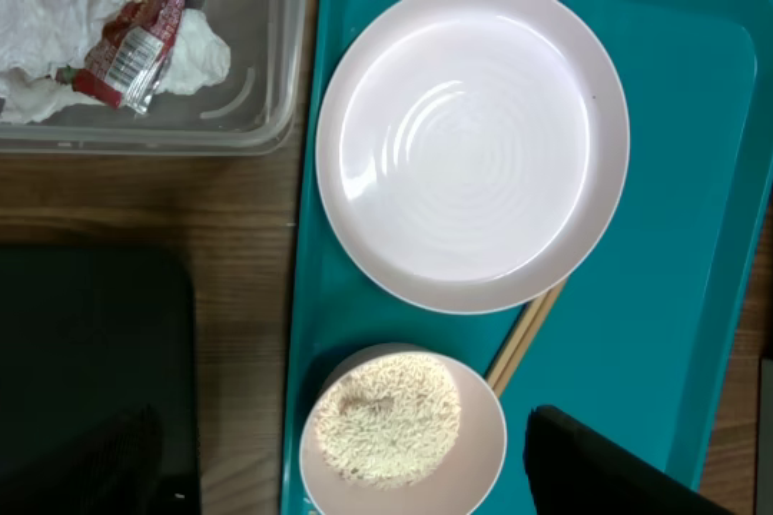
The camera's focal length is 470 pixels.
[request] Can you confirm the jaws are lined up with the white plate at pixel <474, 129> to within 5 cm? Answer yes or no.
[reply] No
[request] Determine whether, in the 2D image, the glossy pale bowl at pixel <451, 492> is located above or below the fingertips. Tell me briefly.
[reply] The glossy pale bowl at pixel <451, 492> appears below the fingertips in the 2D image.
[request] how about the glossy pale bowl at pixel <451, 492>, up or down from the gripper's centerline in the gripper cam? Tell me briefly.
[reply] Direction: down.
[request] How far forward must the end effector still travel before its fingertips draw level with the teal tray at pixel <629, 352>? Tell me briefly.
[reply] Roughly 19 cm ahead of the tips.
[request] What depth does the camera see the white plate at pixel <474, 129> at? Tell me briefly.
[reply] About 28 cm.
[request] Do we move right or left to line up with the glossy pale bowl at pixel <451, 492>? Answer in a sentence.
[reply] I'm going with right.
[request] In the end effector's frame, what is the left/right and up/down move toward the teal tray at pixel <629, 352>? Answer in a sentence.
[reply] Shift 20 cm right and 13 cm down.
